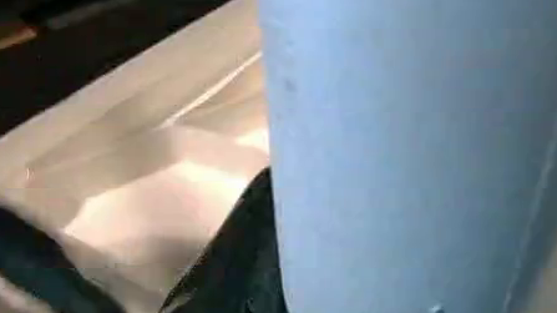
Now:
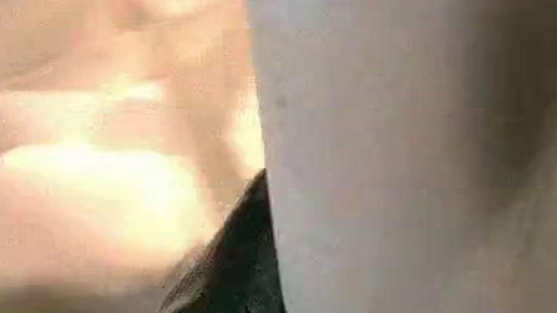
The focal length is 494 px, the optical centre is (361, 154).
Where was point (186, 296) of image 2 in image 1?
on the gripper
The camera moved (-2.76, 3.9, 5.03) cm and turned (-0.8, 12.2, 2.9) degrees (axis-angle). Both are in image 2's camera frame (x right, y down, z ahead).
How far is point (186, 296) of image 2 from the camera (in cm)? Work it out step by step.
In image 1: it moves with the camera, so can't triangulate
Depth by eye ~ 6.4 cm
